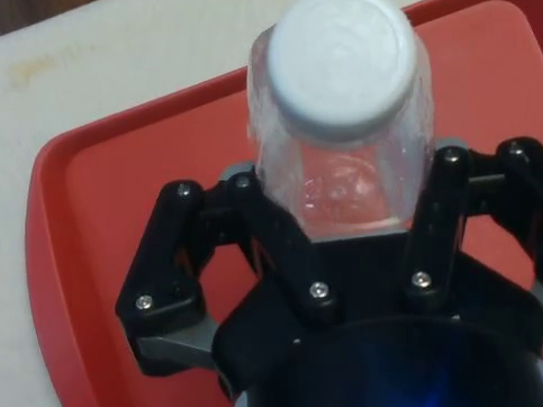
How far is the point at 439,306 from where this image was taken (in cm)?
13.5

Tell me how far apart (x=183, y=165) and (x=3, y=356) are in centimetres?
17.2

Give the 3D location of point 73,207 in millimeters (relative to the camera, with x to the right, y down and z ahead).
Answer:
(-131, 3, 452)

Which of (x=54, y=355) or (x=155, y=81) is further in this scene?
(x=155, y=81)

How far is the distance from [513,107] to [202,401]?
27.3 cm

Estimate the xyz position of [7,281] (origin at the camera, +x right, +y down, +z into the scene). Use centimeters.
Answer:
(-17.6, 5.2, 45.1)

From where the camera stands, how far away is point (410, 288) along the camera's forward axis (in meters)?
0.136

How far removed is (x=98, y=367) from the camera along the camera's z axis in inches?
16.32

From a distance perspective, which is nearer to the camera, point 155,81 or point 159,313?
point 159,313

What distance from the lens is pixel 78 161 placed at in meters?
0.459

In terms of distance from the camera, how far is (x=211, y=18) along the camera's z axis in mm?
473

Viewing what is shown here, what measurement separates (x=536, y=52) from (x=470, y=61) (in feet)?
0.138

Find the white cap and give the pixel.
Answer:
(342, 59)

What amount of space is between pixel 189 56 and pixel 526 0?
0.222 m

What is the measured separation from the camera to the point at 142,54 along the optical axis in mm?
472

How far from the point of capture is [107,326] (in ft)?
1.427

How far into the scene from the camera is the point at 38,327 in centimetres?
41.2

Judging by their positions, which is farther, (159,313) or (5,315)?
(5,315)
